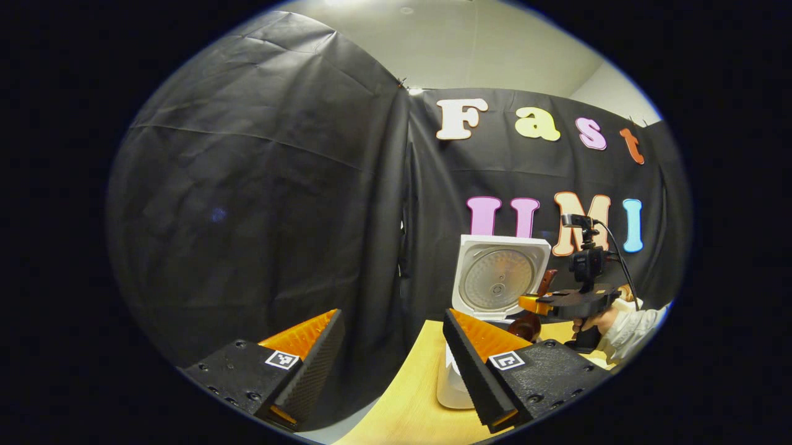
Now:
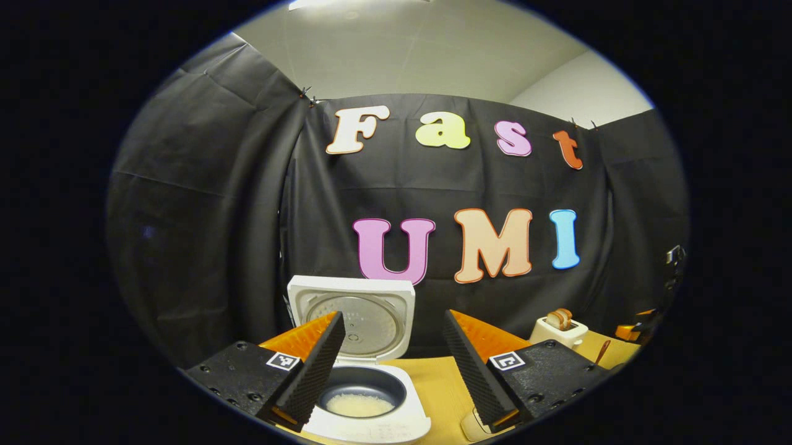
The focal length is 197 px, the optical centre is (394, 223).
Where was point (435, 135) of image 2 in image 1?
[531, 128]
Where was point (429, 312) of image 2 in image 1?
hidden
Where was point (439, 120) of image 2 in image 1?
[532, 114]
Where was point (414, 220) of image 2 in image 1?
[522, 199]
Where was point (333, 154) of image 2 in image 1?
[444, 139]
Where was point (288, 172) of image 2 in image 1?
[407, 153]
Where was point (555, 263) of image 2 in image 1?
[626, 246]
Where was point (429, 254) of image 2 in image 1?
[533, 229]
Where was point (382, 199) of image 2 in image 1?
[493, 180]
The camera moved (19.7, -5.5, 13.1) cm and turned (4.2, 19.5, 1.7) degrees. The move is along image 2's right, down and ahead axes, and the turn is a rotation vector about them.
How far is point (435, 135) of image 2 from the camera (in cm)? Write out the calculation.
Same point in image 1: (531, 128)
Lens distortion: too large to triangulate
Estimated depth ≈ 73.5 cm
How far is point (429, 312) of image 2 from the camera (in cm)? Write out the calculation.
Same point in image 1: hidden, so can't triangulate
Estimated depth ≈ 65.4 cm
